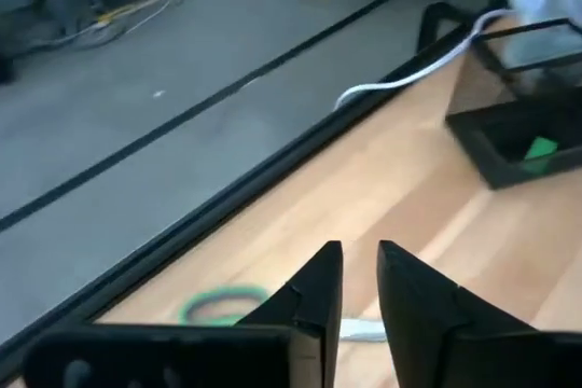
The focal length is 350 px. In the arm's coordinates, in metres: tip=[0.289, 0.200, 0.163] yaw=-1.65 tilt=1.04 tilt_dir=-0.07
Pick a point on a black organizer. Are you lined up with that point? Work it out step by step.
Black organizer: pixel (551, 113)
Going straight down, the gripper lands at: (337, 382)
Offset right in the picture ≈ 0.232 m
Offset up in the picture ≈ 0.246 m
Picture right, in the arm's axes = (cos(yaw), sin(yaw)) = (cos(-1.65), sin(-1.65)) = (-0.079, -0.997)
Picture up, in the arm's axes = (-sin(yaw), cos(yaw)) = (0.997, -0.079)
Move = offset right × picture right + offset up × picture up = 0.232 × (-0.079, -0.997) + 0.246 × (0.997, -0.079) = (0.227, -0.251) m
Target = tip + move = (0.289, 0.200) + (0.227, -0.251) = (0.516, -0.051) m
Distance to move = √(0.227² + (-0.251)²) = 0.338 m
Lined up (within 0.02 m)? 0.338 ≥ 0.02, so no
